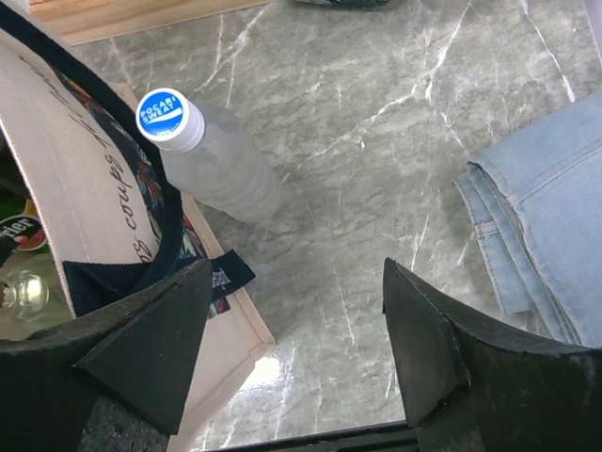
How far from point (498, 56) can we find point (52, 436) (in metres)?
0.465

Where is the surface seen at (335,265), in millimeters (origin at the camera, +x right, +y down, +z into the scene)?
(28, 42, 382)

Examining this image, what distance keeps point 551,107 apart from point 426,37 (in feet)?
0.496

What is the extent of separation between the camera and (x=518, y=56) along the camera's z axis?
39.1 cm

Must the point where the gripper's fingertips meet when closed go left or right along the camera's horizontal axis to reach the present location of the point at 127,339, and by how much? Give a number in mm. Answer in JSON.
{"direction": "left", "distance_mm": 35}

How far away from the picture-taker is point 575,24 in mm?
390

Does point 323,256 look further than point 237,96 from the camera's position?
No

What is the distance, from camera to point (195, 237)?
0.330 m

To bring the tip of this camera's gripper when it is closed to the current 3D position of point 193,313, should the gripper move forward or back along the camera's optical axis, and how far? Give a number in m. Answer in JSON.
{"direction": "back", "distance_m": 0.023}

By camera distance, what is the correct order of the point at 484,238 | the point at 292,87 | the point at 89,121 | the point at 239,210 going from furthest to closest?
the point at 292,87, the point at 484,238, the point at 239,210, the point at 89,121

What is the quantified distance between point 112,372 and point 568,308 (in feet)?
1.203

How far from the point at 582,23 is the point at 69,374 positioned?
52.4 cm

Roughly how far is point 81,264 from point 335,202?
26.9 centimetres

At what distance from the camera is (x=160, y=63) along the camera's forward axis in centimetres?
42.5

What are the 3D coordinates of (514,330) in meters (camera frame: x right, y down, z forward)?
(0.045, 0.023, 0.080)

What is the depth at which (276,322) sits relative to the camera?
38.0 cm

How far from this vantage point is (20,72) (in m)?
0.177

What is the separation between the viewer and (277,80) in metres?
0.410

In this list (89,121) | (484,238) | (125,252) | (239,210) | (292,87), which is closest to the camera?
(125,252)

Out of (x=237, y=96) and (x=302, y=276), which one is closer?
(x=302, y=276)

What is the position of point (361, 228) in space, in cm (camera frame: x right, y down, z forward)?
(5.6, 0.5, 38.4)

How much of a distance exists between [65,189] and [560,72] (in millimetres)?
458

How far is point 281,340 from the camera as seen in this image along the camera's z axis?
1.239ft

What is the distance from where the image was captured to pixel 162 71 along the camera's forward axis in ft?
1.390

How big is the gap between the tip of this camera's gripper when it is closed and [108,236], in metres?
0.098

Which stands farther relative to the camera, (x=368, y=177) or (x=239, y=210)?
(x=368, y=177)

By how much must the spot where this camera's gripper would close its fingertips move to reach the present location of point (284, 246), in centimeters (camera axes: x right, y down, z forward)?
(-1.9, 0.5, 23.9)
